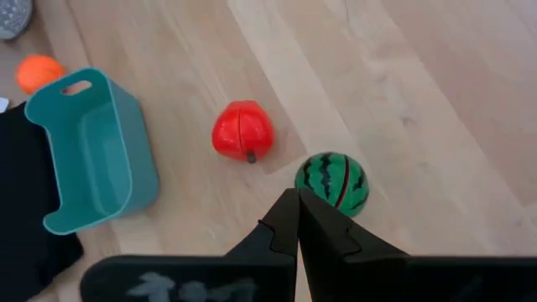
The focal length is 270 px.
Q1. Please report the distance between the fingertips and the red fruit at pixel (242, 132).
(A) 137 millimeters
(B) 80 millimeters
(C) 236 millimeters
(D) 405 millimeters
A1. (A) 137 millimeters

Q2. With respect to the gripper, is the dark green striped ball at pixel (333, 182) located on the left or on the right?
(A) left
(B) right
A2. (B) right

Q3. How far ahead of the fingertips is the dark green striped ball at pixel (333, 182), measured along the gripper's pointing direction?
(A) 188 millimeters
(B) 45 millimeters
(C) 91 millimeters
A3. (C) 91 millimeters

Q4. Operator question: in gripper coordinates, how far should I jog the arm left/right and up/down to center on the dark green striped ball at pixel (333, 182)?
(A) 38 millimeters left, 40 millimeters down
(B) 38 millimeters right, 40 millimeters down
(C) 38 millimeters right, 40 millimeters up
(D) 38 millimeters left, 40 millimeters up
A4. (B) 38 millimeters right, 40 millimeters down

